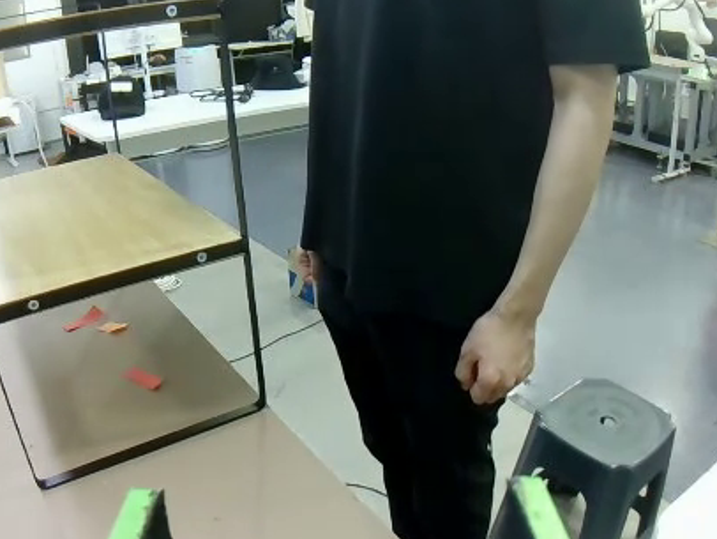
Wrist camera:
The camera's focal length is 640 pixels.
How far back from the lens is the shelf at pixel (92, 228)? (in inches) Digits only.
20.4
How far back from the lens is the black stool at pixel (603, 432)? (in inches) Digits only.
45.3
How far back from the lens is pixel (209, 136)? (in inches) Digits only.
75.9
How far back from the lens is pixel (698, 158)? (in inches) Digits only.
167.3
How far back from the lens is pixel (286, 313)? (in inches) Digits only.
96.6
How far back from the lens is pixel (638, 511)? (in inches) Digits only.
49.8
